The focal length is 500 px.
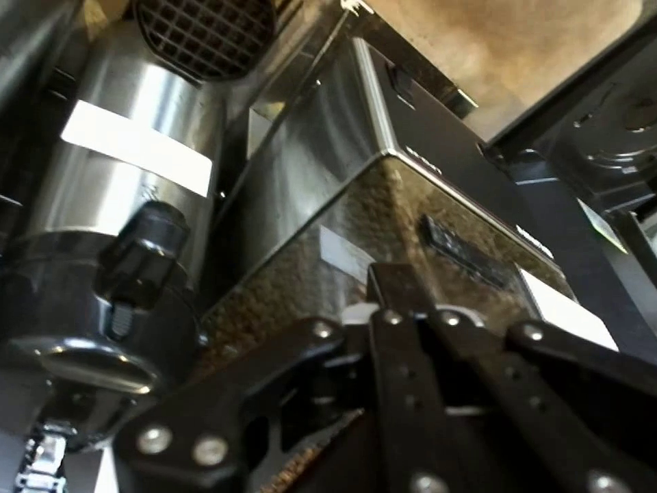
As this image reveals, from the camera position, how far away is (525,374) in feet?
0.33

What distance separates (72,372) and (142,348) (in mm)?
37

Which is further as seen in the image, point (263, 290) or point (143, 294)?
point (263, 290)

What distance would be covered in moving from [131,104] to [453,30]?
0.33 meters

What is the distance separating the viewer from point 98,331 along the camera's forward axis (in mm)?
272

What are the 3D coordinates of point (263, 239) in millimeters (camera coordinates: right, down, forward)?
(-52, -5, 398)

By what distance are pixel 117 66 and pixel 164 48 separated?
0.04 metres

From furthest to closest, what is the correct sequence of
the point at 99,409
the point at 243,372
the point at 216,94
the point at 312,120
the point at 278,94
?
1. the point at 278,94
2. the point at 216,94
3. the point at 312,120
4. the point at 99,409
5. the point at 243,372

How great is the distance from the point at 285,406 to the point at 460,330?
2.00 inches

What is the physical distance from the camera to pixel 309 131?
0.41m

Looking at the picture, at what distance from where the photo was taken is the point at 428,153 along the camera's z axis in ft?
1.13

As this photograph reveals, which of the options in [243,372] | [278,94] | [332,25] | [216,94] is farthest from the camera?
[278,94]

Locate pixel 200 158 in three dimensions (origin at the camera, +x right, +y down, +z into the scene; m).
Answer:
(-0.101, -0.070, 0.393)

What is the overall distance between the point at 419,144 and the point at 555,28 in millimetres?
305

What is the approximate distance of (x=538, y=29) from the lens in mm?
535

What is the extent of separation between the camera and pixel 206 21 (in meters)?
0.40

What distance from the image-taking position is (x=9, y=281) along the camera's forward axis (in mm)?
284

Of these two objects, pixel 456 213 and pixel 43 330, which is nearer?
pixel 43 330

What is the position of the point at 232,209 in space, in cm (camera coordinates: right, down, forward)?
(-9.2, -3.6, 47.6)

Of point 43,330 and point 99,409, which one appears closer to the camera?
point 43,330

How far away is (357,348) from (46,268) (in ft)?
0.78

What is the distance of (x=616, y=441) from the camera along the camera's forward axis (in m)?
0.08

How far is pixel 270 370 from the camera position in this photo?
9.7cm
